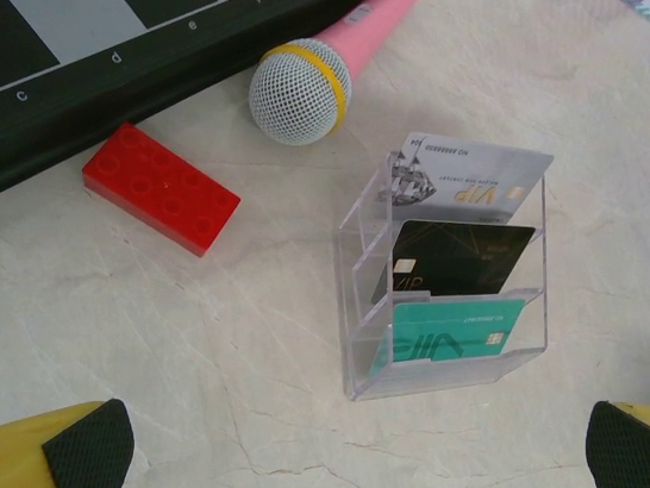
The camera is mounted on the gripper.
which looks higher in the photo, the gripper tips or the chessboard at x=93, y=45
The chessboard at x=93, y=45.
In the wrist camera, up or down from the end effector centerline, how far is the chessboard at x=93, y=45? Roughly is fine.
Up: 64 millimetres.
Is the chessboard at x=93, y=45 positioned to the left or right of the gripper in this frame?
Left.
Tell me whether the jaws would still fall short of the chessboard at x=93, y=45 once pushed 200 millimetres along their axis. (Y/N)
N.
